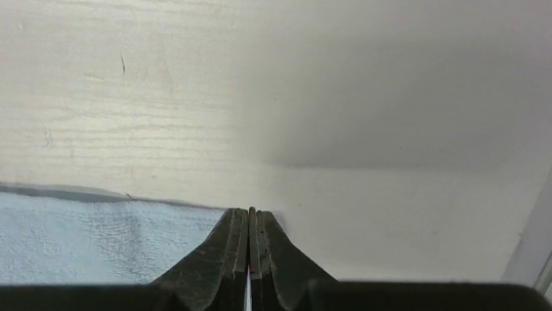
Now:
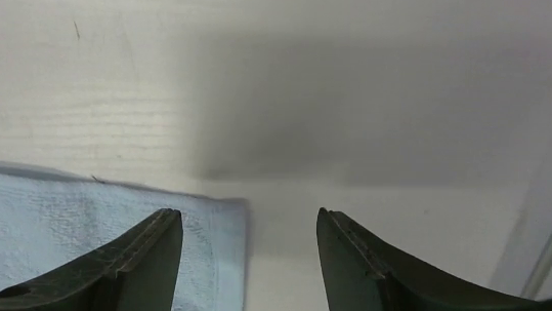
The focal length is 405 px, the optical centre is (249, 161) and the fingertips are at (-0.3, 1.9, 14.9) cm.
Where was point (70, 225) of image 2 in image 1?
[117, 242]
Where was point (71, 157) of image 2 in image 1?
[108, 176]
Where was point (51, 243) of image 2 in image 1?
[100, 260]
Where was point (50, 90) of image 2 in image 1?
[96, 117]
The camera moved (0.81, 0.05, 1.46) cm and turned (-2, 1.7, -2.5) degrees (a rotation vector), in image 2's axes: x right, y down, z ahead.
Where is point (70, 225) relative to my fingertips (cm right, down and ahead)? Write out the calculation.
Same point in image 1: (117, 242)
Lens distortion: small
Without the rotation = (117, 242) rotated by (2, -1.7, 2.5) degrees = (101, 222)
Disparity in x = 101 - 70 = 31 px
Pixels from centre = 101 - 249 = -148 px
Depth = (focal length · move right - pixels from centre · move ahead) / disparity = (405 · 0.81 - (-148) · 1.46) / 31 = (328.05 - (-216.08)) / 31 = 544.13 / 31 = 17.6 cm
Right of the camera = (x - centre x) · depth / focal length = (70 - 249) · 17.6 / 405 = -7.8 cm
Down from the camera = (y - centre y) · depth / focal length = (225 - 161) · 17.6 / 405 = 2.8 cm
From the fingertips = (right, down, depth) - fingertips = (-7.8, 2.8, 17.6) - (-0.3, 1.9, 14.9) = (-7.5, 0.9, 2.7) cm
Would closing now pinch that exact spot? no
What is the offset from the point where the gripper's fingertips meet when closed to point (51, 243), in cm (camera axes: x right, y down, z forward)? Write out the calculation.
Same point in image 1: (100, 260)
Lens distortion: small
Without the rotation = (100, 260) rotated by (2, -1.7, 2.5) degrees = (83, 239)
Disparity in x = 83 - 51 = 32 px
Pixels from centre = 83 - 249 = -166 px
Depth = (focal length · move right - pixels from centre · move ahead) / disparity = (405 · 0.81 - (-166) · 1.46) / 32 = (328.05 - (-242.36)) / 32 = 570.41 / 32 = 17.8 cm
Right of the camera = (x - centre x) · depth / focal length = (51 - 249) · 17.8 / 405 = -8.7 cm
Down from the camera = (y - centre y) · depth / focal length = (243 - 161) · 17.8 / 405 = 3.6 cm
From the fingertips = (right, down, depth) - fingertips = (-8.7, 3.6, 17.8) - (-0.3, 1.9, 14.9) = (-8.4, 1.7, 2.9) cm
Would closing now pinch that exact spot? no
